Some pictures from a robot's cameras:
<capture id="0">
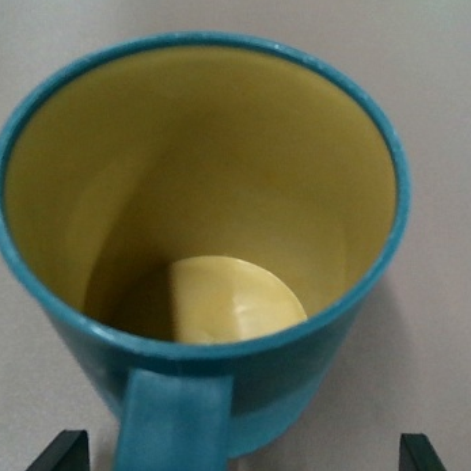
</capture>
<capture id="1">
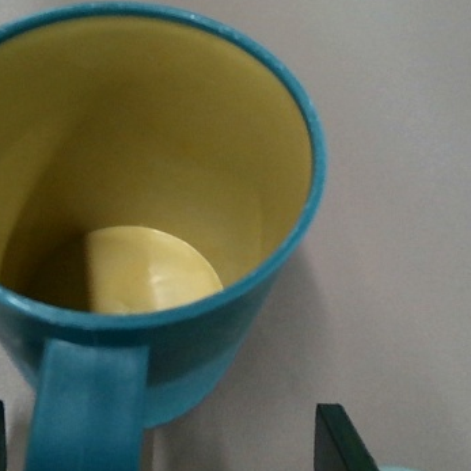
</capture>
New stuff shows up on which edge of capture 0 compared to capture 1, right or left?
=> Left.
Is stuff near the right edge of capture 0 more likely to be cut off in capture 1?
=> No.
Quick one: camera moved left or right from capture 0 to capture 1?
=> Right.
